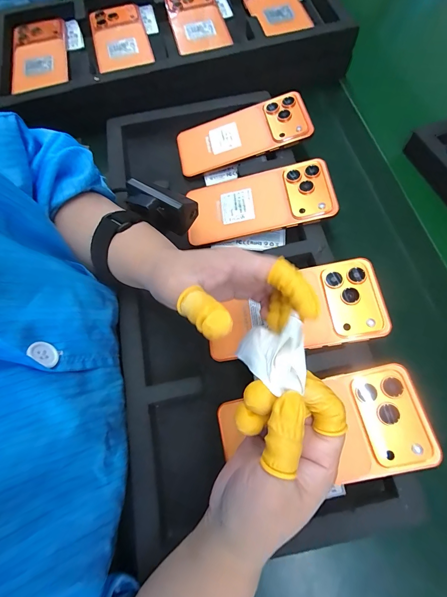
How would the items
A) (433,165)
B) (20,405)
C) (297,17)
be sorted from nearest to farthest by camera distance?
1. (20,405)
2. (433,165)
3. (297,17)

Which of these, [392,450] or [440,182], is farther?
[440,182]

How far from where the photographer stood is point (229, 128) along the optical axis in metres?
0.371

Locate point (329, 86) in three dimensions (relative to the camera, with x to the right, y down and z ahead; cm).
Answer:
(15.6, -31.2, 42.7)

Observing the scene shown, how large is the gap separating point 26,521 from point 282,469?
0.138 m

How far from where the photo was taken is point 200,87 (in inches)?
15.43

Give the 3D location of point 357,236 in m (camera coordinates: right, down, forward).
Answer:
(0.160, -0.074, 0.349)

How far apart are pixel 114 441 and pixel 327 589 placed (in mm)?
199

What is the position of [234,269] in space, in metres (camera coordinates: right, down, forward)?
(0.008, -0.020, 0.201)

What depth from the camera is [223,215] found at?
13.16 inches

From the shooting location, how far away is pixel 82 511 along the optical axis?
187 millimetres

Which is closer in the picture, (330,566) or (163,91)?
(330,566)

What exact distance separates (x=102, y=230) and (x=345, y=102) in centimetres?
40.1

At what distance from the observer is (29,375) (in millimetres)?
194

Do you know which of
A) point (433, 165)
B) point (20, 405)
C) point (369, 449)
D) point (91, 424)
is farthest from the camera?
point (433, 165)

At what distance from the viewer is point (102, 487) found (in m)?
0.207

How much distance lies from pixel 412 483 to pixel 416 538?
0.052 meters

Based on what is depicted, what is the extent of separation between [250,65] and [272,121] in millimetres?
96

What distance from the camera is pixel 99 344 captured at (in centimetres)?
24.9

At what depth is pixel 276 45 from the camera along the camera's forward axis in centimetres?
37.2

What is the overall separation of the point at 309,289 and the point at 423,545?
233 mm

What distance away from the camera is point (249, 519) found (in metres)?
0.155

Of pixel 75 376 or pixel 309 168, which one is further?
pixel 309 168
